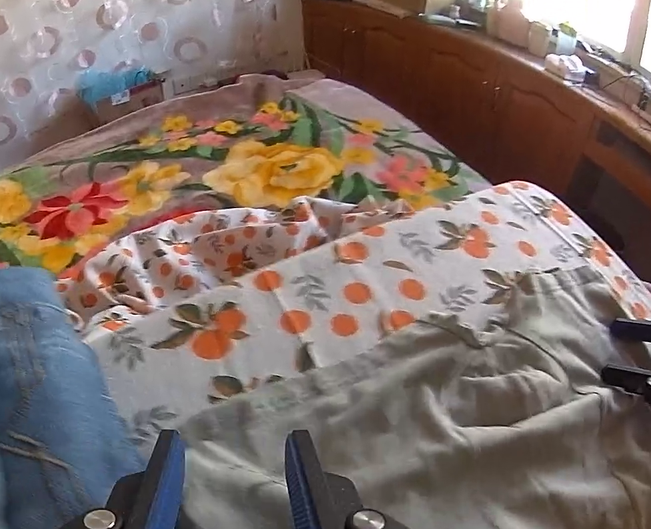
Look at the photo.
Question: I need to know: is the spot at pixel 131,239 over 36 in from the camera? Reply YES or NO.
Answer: NO

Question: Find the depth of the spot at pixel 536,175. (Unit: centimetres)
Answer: roughly 135.6 cm

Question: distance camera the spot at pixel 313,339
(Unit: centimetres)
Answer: roughly 27.0 cm

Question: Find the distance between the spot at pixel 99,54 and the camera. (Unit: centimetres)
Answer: roughly 145.1 cm

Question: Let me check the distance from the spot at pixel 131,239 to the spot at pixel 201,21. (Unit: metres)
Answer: roughly 1.508 m

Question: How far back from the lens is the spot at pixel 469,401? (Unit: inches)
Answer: roughly 9.5 in

